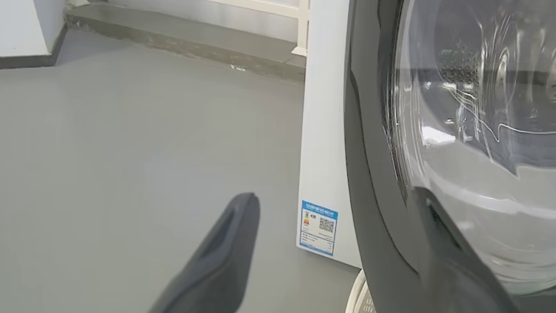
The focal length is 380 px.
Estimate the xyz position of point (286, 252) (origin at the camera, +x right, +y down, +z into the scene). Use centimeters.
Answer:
(1.7, 17.2, 69.3)

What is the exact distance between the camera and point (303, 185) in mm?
592

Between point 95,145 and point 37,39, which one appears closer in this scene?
point 95,145

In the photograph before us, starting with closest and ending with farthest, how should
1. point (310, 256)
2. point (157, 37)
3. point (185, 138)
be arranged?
1. point (310, 256)
2. point (185, 138)
3. point (157, 37)

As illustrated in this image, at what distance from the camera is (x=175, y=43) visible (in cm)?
138.4

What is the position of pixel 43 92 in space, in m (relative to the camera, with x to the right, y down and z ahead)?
(-0.665, -0.184, 1.182)

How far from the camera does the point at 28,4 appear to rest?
1.21 meters

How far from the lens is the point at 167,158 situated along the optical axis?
3.018ft

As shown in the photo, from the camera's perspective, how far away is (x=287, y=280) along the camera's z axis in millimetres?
645

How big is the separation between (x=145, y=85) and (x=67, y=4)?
2.119 ft

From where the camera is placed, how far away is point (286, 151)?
94.6cm

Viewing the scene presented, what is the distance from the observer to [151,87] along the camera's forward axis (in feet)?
4.00

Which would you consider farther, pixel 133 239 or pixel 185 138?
pixel 185 138

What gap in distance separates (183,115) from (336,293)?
2.208 ft

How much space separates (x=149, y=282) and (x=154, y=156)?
0.35 meters

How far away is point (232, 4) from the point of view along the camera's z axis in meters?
1.31

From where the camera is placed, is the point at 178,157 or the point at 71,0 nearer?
the point at 178,157

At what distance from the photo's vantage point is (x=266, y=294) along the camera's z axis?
0.63m

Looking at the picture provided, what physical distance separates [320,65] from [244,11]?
3.276 ft

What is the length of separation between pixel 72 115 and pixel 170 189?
0.44 meters

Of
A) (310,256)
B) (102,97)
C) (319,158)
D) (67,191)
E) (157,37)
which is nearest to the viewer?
(319,158)

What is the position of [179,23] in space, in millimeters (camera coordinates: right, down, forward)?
(-366, -497, 1463)

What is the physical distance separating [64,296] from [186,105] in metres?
0.62
